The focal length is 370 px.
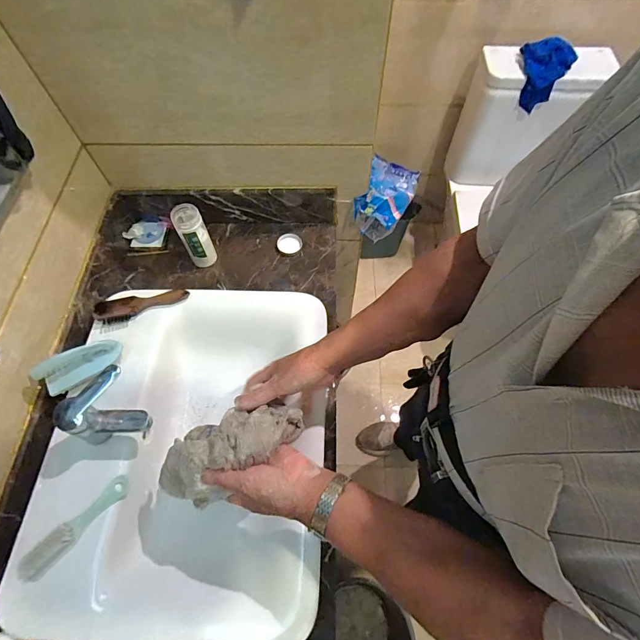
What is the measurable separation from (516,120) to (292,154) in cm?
77.6

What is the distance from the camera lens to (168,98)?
0.66 meters

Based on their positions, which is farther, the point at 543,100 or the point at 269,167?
the point at 543,100

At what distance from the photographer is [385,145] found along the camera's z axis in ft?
4.37

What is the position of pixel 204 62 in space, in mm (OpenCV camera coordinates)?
(-191, -425, 614)

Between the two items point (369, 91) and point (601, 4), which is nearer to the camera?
point (369, 91)

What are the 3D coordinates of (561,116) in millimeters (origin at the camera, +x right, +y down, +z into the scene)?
(692, -582, 1068)

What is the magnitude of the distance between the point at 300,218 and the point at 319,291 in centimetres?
20.1

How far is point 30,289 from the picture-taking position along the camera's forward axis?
0.66m

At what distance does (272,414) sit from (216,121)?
559 millimetres

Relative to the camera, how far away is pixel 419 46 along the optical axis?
3.561 ft

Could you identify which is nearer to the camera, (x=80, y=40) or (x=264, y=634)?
(x=264, y=634)

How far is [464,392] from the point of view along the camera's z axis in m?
0.35

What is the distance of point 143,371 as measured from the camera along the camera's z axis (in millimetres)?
677

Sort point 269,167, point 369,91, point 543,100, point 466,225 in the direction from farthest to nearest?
point 466,225 → point 543,100 → point 269,167 → point 369,91

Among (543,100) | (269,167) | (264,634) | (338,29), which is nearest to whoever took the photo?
(264,634)

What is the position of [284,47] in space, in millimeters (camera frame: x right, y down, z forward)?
(-58, -440, 601)

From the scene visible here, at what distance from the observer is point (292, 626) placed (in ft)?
1.59

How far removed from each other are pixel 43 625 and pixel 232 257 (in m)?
0.69

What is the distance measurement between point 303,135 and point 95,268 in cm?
50.4

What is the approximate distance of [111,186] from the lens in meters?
0.83

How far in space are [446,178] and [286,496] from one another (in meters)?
1.37

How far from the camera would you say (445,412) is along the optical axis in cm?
37.8
